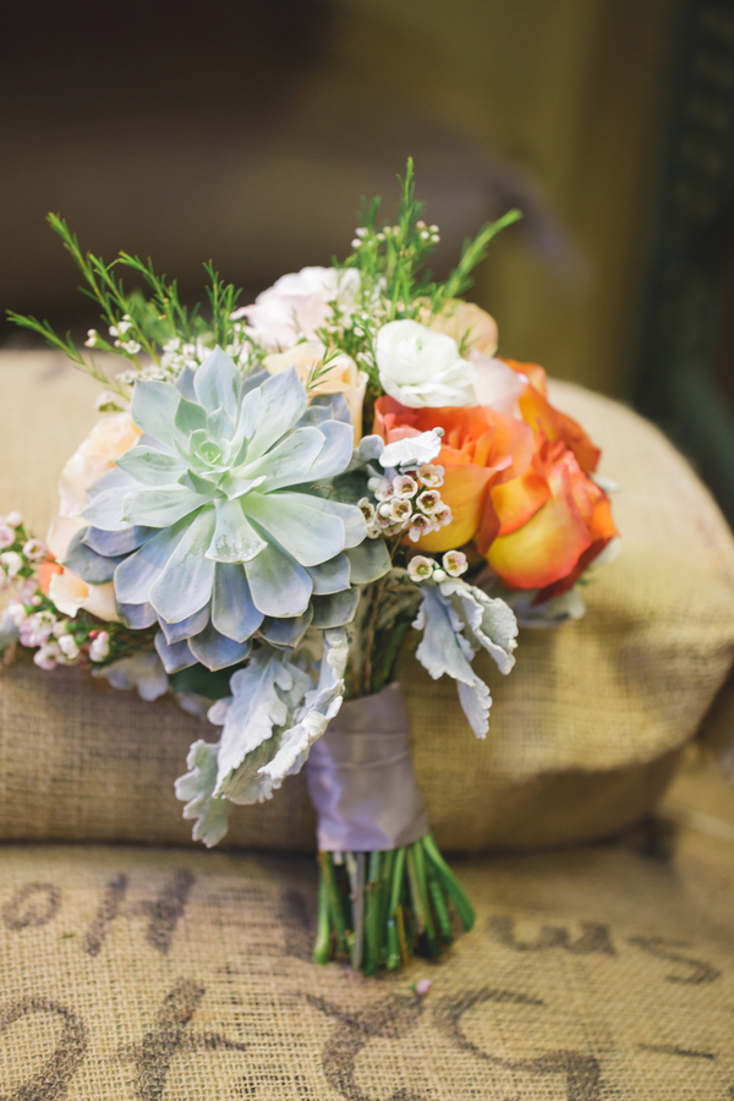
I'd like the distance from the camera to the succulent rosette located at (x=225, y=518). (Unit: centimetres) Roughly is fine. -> 41 centimeters
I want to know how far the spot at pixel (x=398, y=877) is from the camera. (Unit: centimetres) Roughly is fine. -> 51 centimeters
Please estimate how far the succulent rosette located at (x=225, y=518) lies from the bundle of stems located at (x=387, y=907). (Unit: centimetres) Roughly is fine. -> 23 centimeters
